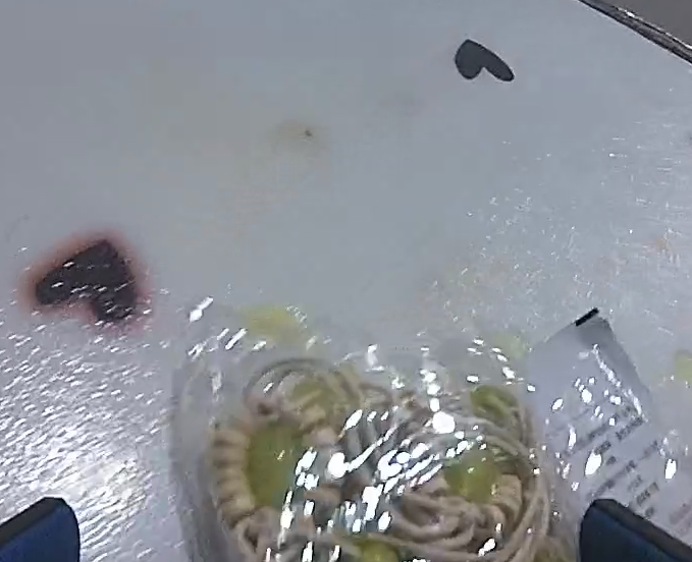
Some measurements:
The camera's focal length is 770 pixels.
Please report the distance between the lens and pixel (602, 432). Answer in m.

0.204 m

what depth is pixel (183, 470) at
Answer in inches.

6.6 in

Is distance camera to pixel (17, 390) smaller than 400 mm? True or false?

true

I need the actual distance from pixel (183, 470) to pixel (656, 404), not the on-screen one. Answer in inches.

5.9 in

